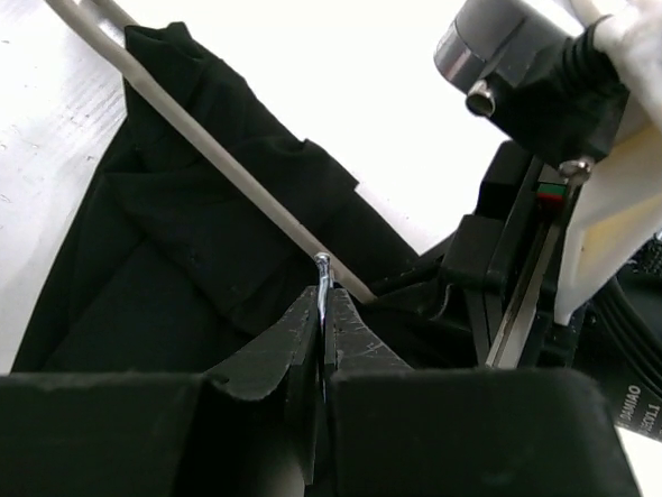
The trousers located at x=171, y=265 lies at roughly 23 centimetres from the camera.
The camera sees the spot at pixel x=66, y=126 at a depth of 23 centimetres.
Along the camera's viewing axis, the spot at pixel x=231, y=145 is 24 centimetres out.
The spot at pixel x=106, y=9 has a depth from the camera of 22 centimetres.
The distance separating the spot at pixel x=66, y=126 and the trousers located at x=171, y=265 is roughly 9 centimetres.
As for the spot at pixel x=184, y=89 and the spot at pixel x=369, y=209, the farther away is the spot at pixel x=369, y=209.
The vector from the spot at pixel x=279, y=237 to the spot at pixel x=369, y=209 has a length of 6 centimetres.
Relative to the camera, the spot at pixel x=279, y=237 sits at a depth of 24 centimetres.
